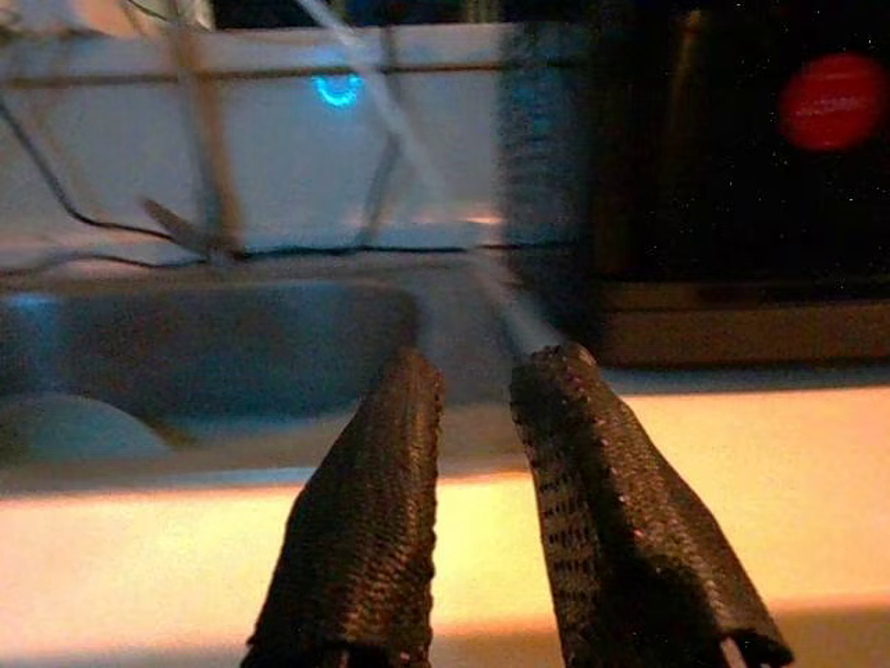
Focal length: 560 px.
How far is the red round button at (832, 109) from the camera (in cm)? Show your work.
True size ≈ 4.1 cm
Edges: (832, 54), (832, 150)
Size in the image = 150 - 54 = 96 px
Depth = focal length · true size / size in the image = 560 · 4.1 / 96 = 23.9 cm
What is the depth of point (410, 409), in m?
0.079
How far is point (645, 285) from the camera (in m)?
0.260
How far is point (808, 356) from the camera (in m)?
0.270
